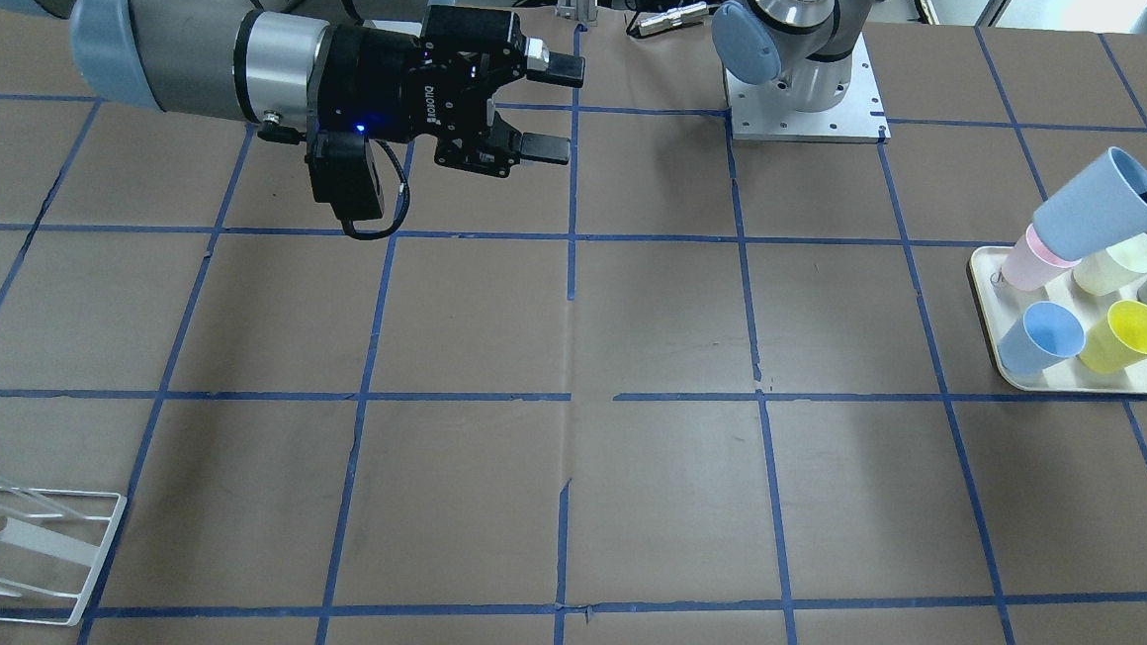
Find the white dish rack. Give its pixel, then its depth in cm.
(12, 531), 61.9 cm
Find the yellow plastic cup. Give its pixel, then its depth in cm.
(1128, 332), 88.3 cm
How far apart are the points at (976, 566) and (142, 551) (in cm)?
91.2
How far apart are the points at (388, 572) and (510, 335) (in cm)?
30.7
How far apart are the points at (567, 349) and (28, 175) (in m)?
0.817
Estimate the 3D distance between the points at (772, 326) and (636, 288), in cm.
18.9
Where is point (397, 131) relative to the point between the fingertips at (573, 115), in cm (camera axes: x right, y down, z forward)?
-12.0, 1.9, -3.2
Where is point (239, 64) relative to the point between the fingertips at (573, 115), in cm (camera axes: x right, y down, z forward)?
-21.0, -1.5, -6.5
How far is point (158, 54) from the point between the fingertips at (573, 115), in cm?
26.8
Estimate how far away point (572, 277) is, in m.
0.940
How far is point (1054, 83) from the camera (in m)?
1.165
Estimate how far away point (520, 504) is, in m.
0.785
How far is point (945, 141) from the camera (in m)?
1.092
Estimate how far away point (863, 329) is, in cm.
91.7
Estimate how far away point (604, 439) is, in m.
0.829
